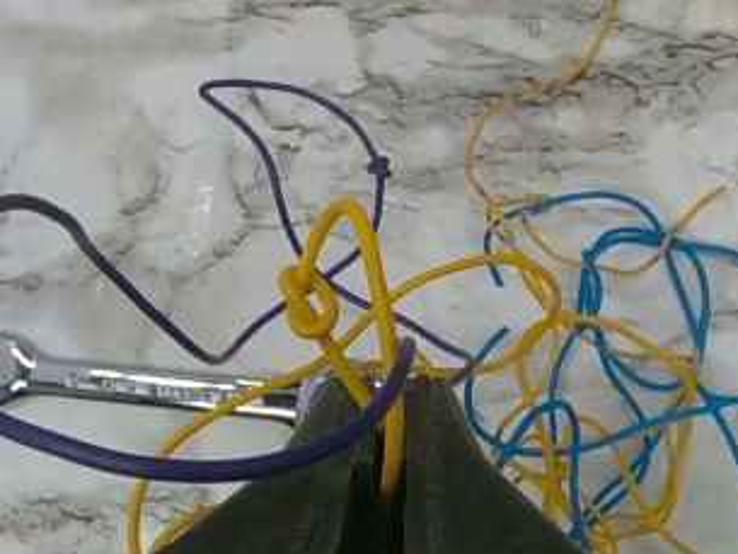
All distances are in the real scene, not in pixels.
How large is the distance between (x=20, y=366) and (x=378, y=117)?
0.144 m

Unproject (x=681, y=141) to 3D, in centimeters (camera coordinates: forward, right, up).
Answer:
(26.3, 8.8, 3.8)

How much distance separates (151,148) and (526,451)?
156 mm

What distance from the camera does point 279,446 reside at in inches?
11.52

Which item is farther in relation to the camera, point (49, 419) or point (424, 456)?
point (49, 419)

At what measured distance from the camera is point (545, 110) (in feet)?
0.909

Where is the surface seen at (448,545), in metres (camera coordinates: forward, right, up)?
(0.081, 0.007, -0.023)

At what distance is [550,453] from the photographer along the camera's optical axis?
10.44 inches

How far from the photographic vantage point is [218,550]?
0.082m

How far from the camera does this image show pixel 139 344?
312mm

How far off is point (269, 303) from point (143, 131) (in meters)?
0.074

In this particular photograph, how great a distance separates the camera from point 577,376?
266 mm

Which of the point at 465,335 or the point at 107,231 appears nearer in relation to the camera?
the point at 465,335

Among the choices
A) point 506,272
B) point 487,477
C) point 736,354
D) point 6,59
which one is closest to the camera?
point 487,477

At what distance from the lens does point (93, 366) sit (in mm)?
314

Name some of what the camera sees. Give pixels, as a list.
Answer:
- cables (560, 381)

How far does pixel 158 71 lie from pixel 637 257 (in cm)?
16.8

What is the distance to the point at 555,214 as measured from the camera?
10.74 inches
